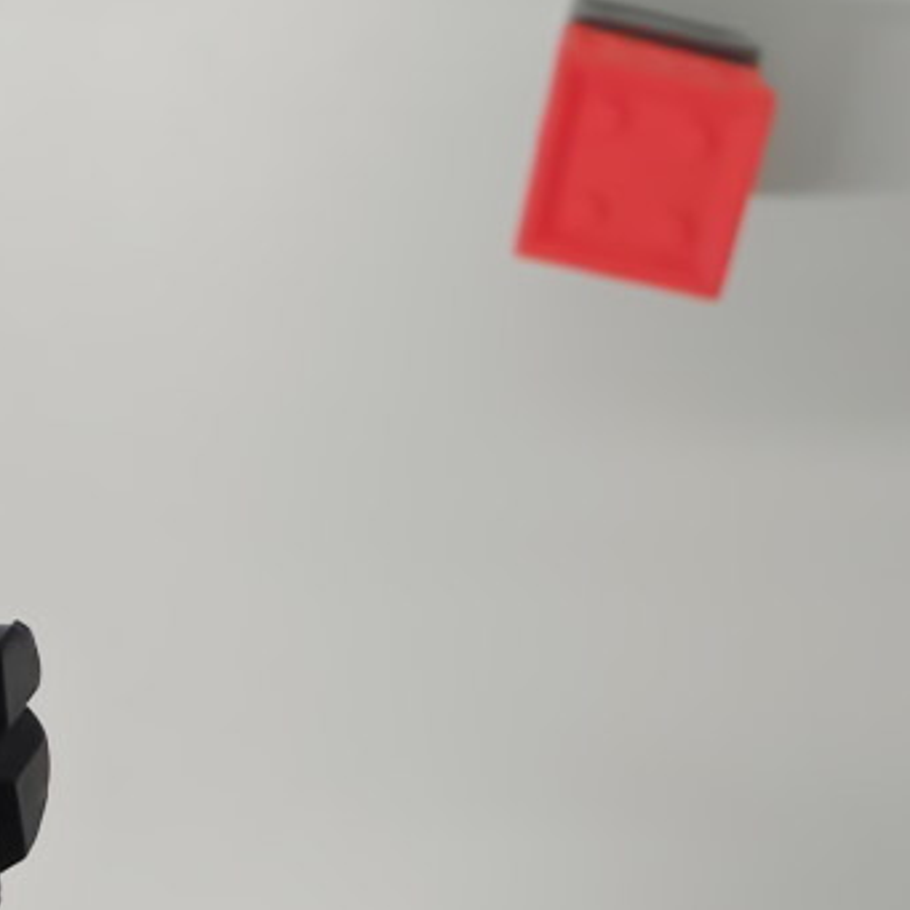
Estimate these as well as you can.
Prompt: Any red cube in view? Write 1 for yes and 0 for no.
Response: 1

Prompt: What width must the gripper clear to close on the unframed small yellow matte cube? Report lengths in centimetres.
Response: not in view

